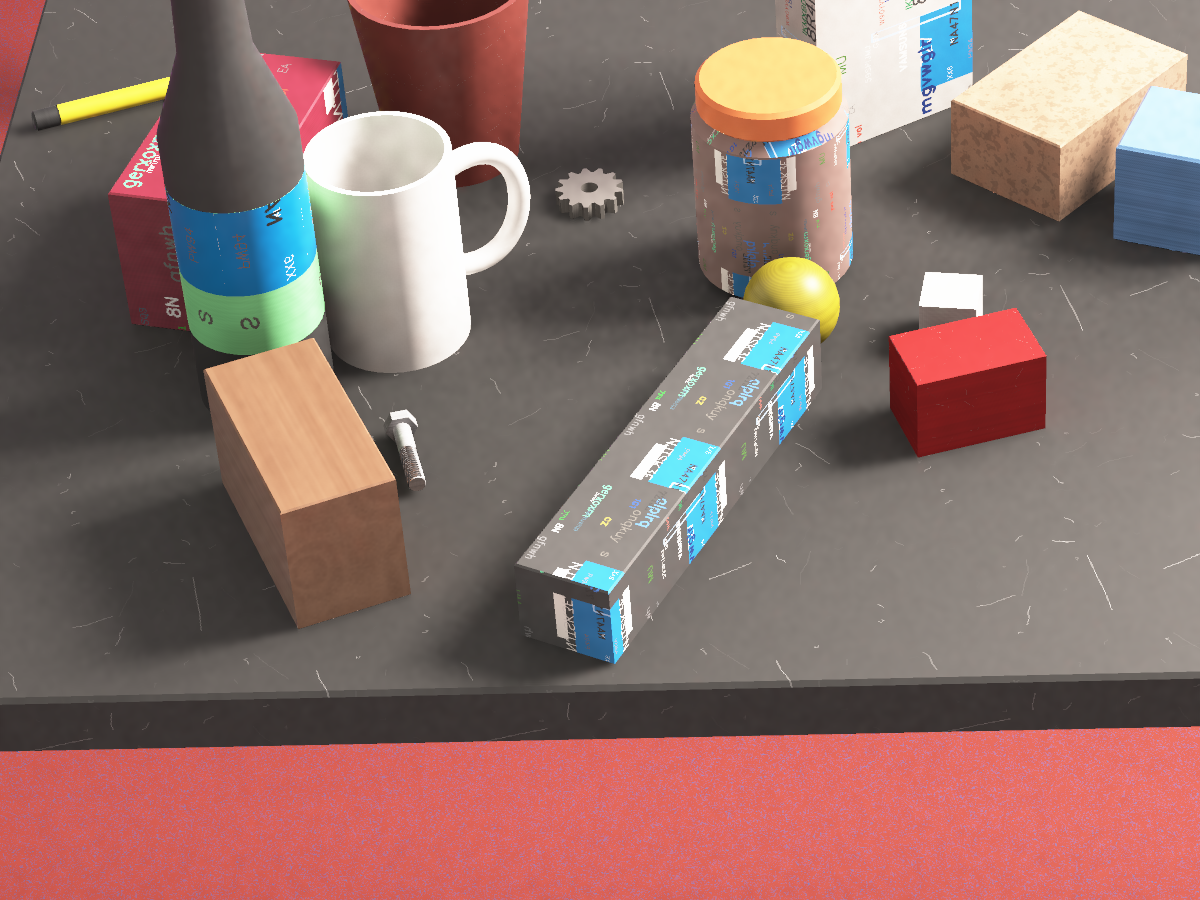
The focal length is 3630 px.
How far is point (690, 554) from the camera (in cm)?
150.1
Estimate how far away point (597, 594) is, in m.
1.438
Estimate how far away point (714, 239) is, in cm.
162.5
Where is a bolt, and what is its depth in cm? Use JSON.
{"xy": [406, 446], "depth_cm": 156.1}
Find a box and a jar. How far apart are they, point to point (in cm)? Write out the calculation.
Box: pixel (668, 480), depth: about 148.6 cm
Jar: pixel (770, 160), depth: about 158.2 cm
Gap across the image: about 14.6 cm
Depth gap = 158.2 - 148.6 = 9.6 cm
Straight-line distance = sqrt(gap across the image^2 + depth gap^2) = sqrt(14.6^2 + 9.6^2) = 17.5 cm
